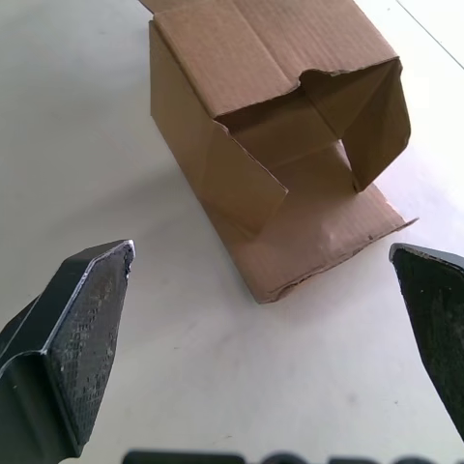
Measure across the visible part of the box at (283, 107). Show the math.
True size ≈ 11.3 cm
Edges: (179, 166), (390, 47)
Size in the image = sqrt((390 - 179)^2 + (166 - 47)^2) = 242 px
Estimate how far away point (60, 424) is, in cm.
6.3
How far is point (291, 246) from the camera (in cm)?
18.7
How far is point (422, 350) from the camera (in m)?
0.085
